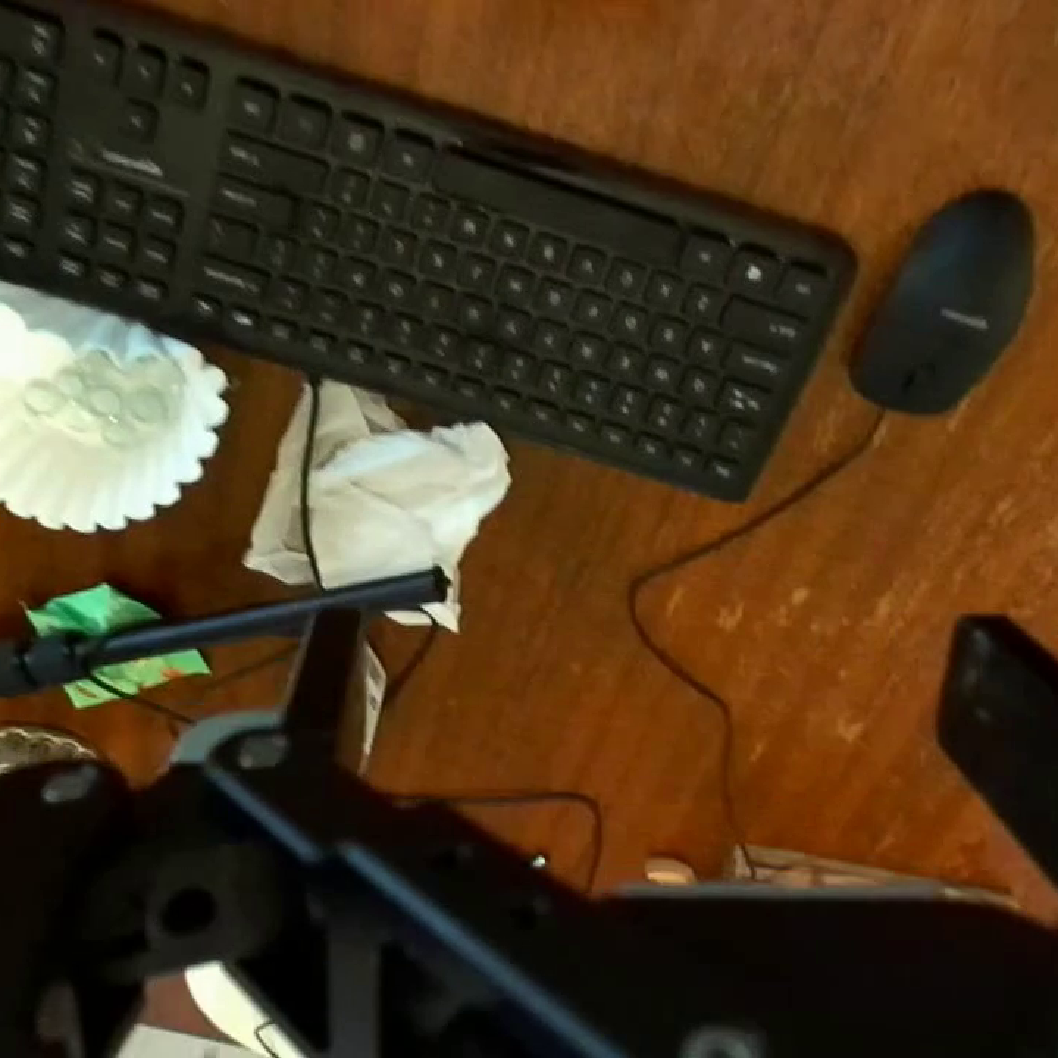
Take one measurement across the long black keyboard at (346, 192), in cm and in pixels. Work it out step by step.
Actual span ≈ 13.3 cm
Edge pixels: (291, 365), (380, 88)
Apparent span = √((380 − 291)² + (365 − 88)²) = 291 px
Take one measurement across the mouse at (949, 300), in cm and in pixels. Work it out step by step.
Actual span ≈ 6.1 cm
Edge pixels: (897, 273), (1015, 336)
Apparent span = √((1015 − 897)² + (336 − 273)²) = 134 px
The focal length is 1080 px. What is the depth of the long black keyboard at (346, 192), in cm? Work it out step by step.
Distance from the camera = focal length × actual span ÷ apparent span = 1080 × 13.3 ÷ 291 = 49.4 cm
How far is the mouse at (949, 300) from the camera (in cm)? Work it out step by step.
Distance from the camera = focal length × actual span ÷ apparent span = 1080 × 6.1 ÷ 134 = 49.2 cm
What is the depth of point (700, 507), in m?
0.574
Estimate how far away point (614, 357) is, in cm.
51.0
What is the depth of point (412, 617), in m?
0.630
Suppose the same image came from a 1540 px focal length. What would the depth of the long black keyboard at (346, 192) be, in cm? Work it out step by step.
Distance from the camera = focal length × actual span ÷ apparent span = 1540 × 13.3 ÷ 291 = 70.4 cm
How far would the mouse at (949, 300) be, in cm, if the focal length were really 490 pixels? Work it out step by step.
Distance from the camera = focal length × actual span ÷ apparent span = 490 × 6.1 ÷ 134 = 22.3 cm
